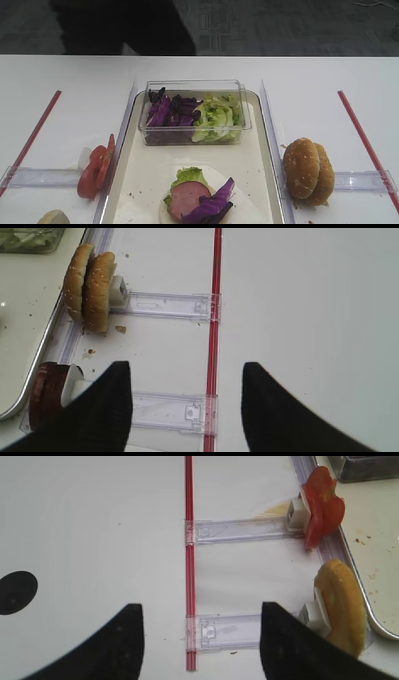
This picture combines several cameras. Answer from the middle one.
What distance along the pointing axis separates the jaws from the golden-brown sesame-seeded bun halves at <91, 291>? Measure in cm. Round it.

22 cm

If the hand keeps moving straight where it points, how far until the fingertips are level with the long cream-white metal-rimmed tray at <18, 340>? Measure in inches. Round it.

9 in

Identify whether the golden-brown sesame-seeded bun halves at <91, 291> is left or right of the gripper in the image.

left

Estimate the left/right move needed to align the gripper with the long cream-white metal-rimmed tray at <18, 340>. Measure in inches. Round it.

left 8 in

